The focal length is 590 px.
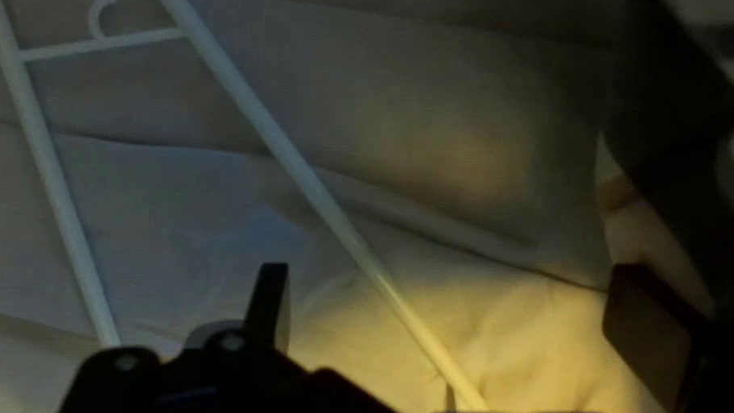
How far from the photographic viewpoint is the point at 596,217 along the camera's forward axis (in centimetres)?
19.5

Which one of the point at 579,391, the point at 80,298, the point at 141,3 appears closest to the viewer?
the point at 141,3

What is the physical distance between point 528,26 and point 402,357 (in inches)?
4.57

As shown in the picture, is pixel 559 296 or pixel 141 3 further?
pixel 559 296

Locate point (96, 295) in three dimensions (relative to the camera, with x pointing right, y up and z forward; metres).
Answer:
(-0.093, -0.031, 0.197)

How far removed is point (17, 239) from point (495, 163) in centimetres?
15.9

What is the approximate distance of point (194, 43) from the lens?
0.580 ft

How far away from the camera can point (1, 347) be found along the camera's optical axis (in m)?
0.20

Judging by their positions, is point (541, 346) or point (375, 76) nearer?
point (375, 76)

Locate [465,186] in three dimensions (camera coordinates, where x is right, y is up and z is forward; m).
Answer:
(0.031, 0.006, 0.192)

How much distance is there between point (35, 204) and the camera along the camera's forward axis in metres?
0.19

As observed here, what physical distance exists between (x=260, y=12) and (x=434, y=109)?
0.06m

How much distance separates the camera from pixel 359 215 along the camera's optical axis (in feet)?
0.64

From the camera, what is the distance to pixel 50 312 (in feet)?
0.65

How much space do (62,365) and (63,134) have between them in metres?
0.08

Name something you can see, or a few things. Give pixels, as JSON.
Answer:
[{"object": "hanger", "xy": [298, 167]}]

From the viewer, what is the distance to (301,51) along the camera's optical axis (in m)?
0.18

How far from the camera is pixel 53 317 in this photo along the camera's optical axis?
0.20 metres
